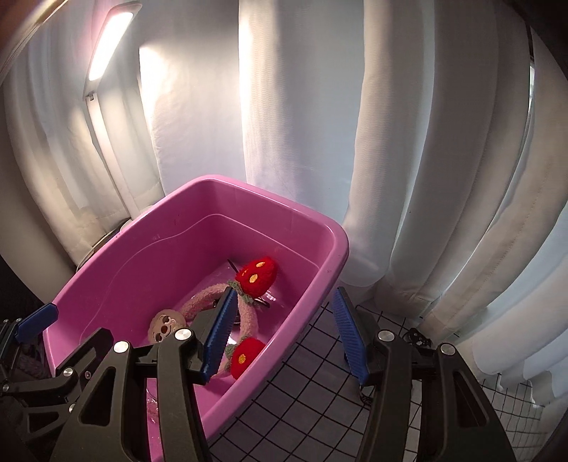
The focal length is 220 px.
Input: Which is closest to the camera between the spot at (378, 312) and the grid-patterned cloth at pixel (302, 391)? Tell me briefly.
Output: The grid-patterned cloth at pixel (302, 391) is closest.
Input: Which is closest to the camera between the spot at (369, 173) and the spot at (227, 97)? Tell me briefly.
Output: The spot at (369, 173) is closest.
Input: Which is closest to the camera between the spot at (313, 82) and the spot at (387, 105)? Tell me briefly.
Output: The spot at (387, 105) is closest.
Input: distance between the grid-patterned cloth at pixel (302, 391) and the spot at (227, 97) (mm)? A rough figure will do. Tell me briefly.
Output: It's about 478 mm.
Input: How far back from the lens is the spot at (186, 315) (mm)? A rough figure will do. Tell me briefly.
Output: Around 333 mm.
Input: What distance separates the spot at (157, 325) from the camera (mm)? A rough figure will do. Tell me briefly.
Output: That's 292 mm.
